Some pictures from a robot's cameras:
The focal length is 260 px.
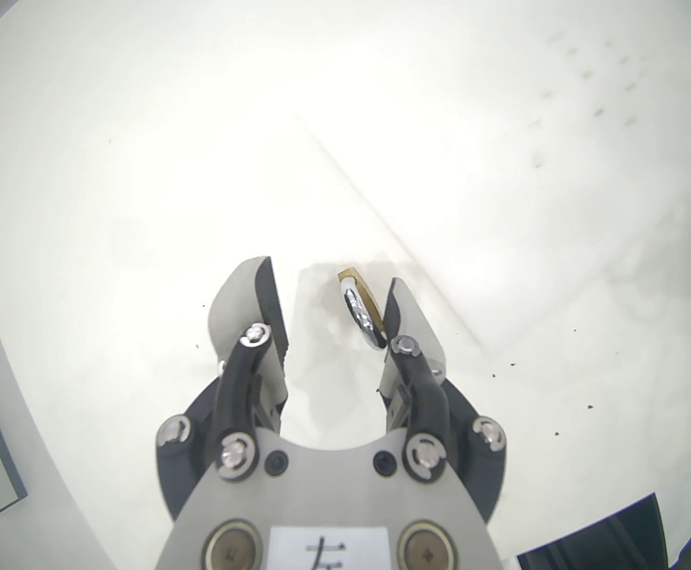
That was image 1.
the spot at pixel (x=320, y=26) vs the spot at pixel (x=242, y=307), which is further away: the spot at pixel (x=320, y=26)
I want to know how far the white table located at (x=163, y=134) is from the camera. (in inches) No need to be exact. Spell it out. seven inches
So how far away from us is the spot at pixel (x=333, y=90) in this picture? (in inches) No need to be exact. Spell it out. six inches
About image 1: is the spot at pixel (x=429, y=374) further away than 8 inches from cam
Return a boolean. false
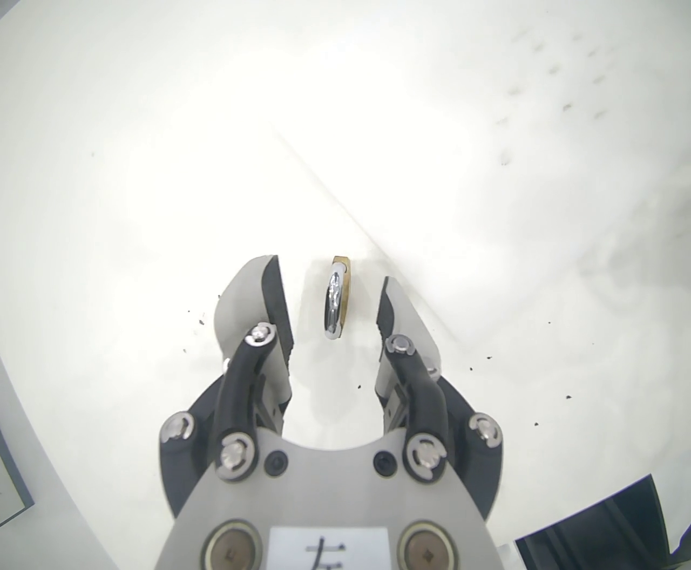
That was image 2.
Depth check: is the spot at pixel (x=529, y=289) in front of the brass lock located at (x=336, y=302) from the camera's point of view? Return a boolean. false
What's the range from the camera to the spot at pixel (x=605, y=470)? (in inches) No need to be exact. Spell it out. seven inches
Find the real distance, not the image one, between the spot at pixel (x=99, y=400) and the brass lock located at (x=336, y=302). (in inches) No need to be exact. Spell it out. nine inches
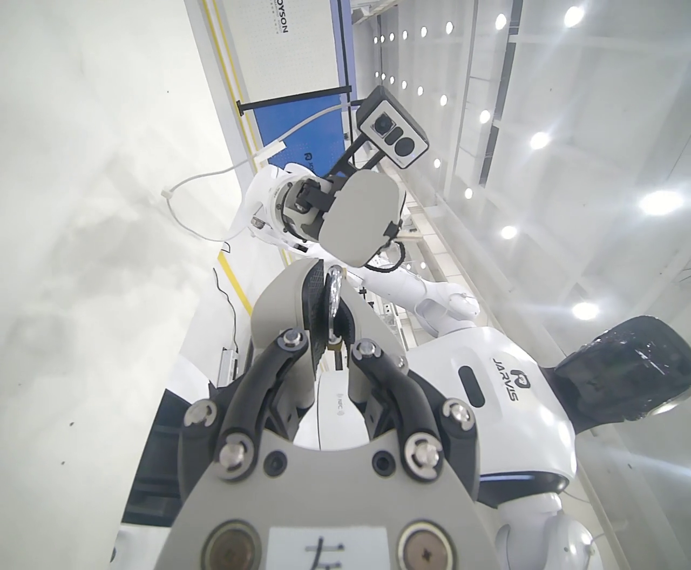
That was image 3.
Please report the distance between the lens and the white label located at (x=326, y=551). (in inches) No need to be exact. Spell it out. two inches
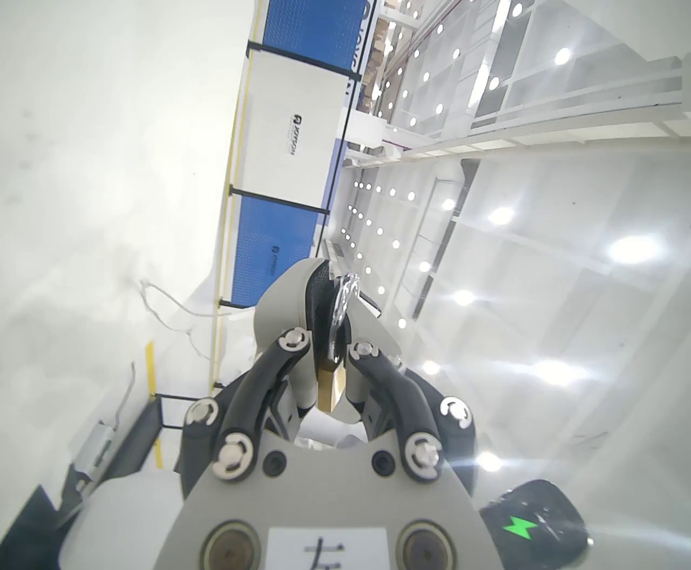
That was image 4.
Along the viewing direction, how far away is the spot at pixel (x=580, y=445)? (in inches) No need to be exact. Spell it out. one hundred twenty-four inches
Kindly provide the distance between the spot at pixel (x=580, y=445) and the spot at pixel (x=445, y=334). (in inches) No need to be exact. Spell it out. ninety-nine inches
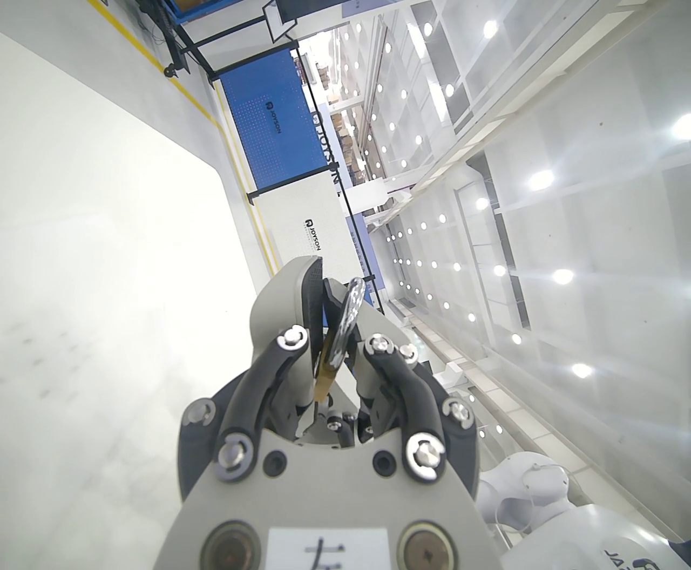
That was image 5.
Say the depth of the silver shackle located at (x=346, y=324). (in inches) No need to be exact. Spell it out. four inches
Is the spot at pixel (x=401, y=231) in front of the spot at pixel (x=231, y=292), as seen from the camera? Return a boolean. false
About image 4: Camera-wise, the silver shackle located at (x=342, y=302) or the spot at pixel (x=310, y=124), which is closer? the silver shackle located at (x=342, y=302)
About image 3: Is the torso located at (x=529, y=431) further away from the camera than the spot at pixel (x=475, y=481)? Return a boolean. true
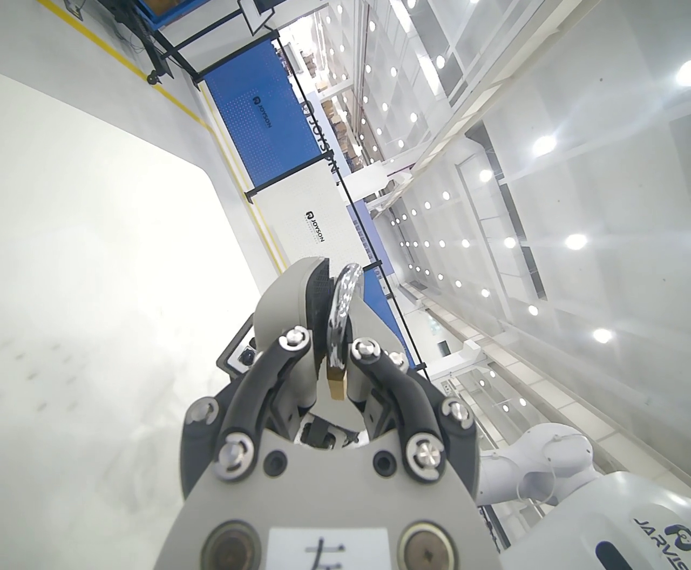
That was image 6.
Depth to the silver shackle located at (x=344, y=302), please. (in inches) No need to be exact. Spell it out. four inches
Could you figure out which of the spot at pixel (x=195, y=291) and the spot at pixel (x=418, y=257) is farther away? the spot at pixel (x=418, y=257)
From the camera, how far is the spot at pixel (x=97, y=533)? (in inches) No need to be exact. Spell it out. seven inches
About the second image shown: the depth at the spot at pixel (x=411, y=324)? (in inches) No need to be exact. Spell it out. four inches
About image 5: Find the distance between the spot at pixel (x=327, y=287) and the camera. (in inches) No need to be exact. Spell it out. five inches
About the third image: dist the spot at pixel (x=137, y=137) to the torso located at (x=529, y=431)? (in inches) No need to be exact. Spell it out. twenty-six inches
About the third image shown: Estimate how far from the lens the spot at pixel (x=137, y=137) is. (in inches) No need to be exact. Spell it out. eleven inches
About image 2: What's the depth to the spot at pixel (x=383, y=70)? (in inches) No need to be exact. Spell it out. six inches
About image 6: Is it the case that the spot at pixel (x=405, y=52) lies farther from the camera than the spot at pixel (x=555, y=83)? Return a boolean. true
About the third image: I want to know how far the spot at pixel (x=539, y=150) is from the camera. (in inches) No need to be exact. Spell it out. one hundred forty-six inches
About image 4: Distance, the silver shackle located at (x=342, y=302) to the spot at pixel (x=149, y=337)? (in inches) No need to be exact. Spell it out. sixteen inches
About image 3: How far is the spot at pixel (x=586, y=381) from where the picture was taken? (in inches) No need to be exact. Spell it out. eighteen inches
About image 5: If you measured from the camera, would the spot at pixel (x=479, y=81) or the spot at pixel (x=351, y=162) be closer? the spot at pixel (x=479, y=81)
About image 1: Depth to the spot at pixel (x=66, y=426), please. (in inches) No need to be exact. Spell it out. eight inches
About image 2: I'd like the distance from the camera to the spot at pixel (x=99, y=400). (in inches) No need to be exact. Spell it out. eight inches
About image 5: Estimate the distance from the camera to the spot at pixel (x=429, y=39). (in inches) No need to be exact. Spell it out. one hundred seventy-four inches
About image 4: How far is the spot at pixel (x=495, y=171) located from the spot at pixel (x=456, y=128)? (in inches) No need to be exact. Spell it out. forty-seven inches
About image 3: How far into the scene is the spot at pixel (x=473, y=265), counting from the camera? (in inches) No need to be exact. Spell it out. two hundred eighteen inches
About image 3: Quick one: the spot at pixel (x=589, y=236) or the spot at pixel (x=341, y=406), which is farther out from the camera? the spot at pixel (x=589, y=236)
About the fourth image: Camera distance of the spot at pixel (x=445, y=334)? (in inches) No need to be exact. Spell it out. two hundred one inches
